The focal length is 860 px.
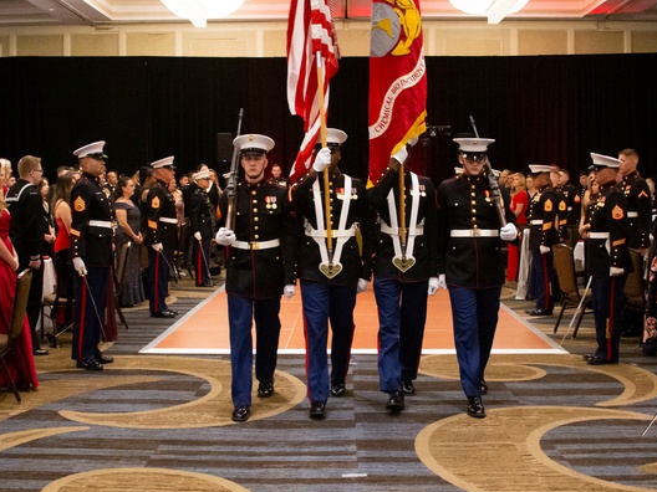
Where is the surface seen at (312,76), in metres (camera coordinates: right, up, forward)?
(-0.10, 1.13, 5.69)

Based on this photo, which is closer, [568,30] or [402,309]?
[402,309]

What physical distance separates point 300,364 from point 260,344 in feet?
4.83

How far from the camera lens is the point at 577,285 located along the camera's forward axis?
9.16 m

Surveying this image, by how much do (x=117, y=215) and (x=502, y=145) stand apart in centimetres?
990

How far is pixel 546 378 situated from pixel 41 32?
46.1 ft

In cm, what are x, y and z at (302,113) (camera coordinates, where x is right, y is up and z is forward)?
(-17, 90, 584)

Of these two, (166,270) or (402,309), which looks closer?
(402,309)

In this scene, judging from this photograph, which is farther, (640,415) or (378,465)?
(640,415)

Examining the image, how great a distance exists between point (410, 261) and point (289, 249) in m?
0.82

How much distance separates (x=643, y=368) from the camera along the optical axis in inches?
295

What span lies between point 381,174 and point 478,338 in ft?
4.30

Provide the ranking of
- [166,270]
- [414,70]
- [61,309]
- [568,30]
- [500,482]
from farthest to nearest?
[568,30], [166,270], [61,309], [414,70], [500,482]

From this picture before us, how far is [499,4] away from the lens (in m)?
14.0

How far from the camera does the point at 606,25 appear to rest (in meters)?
17.1

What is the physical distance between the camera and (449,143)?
17.8 meters

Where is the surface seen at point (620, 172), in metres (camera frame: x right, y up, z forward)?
(2.89, 0.74, 8.57)

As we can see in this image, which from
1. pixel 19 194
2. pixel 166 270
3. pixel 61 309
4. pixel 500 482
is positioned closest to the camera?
pixel 500 482

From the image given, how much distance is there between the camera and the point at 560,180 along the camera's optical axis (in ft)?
37.3

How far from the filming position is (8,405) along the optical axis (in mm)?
6196

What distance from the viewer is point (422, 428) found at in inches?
221

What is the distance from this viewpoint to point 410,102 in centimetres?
566

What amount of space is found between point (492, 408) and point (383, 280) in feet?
3.95
